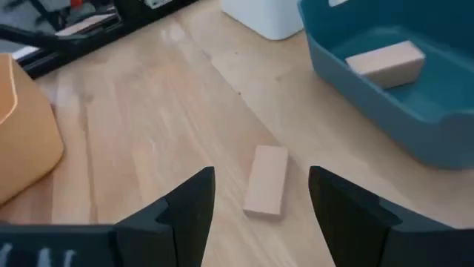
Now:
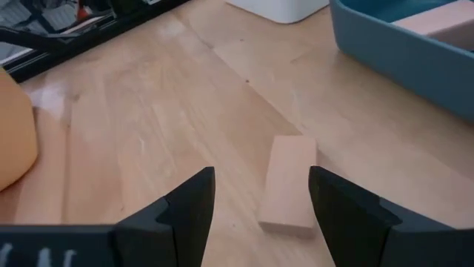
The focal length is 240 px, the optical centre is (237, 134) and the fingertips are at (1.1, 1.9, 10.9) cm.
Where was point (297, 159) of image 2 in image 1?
[273, 165]
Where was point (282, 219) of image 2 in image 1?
[259, 208]
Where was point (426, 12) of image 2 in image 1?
[375, 50]
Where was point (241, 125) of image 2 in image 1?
[232, 133]
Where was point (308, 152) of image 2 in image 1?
[281, 160]
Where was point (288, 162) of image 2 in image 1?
[266, 167]
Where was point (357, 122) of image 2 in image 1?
[322, 136]
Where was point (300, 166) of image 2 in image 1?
[275, 170]
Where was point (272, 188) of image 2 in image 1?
[254, 186]
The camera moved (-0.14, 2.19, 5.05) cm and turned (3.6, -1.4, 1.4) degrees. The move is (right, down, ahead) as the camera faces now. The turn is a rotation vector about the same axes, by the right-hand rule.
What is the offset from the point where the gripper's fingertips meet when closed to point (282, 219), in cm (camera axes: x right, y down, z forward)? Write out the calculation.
Same point in image 1: (259, 208)
Lens distortion: small
Without the rotation = (259, 208) rotated by (-3.6, 1.4, -1.4) degrees = (268, 224)
Shift in x = 268 - 282 = -14 px
Pixels from centre = 268 - 237 = 31 px
Depth = (focal length * move right - pixels from centre * move ahead) / shift = (240 * (-0.14) - 31 * 5.05) / (-14) = (-33.6 - 156.55) / (-14) = -190.15 / (-14) = 13.6 cm
Right of the camera = (x - centre x) * depth / focal length = (282 - 237) * 13.6 / 240 = 2.5 cm
Down from the camera = (y - centre y) * depth / focal length = (219 - 134) * 13.6 / 240 = 4.8 cm
From the fingertips = (right, down, depth) - fingertips = (2.5, 4.8, 13.6) - (1.1, 1.9, 10.9) = (1.4, 2.9, 2.7) cm
Is that point where the fingertips would close? no
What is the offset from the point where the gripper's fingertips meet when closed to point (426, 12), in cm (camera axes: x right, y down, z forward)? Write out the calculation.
Same point in image 1: (375, 50)
Lens distortion: small
Without the rotation = (375, 50) rotated by (-3.6, 1.4, -1.4) degrees = (378, 62)
Shift in y = 62 - 12 = 50 px
Pixels from centre = 62 - 134 = -72 px
Depth = (focal length * move down - pixels from centre * move ahead) / shift = (240 * 2.19 - (-72) * 5.05) / 50 = (525.6 - (-363.6)) / 50 = 889.2 / 50 = 17.8 cm
Right of the camera ~ 14.2 cm
Down from the camera ~ -9.1 cm
From the fingertips = (right, down, depth) - fingertips = (14.2, -9.1, 17.8) - (1.1, 1.9, 10.9) = (13.1, -11.0, 6.9) cm
Is that point where the fingertips would close? no
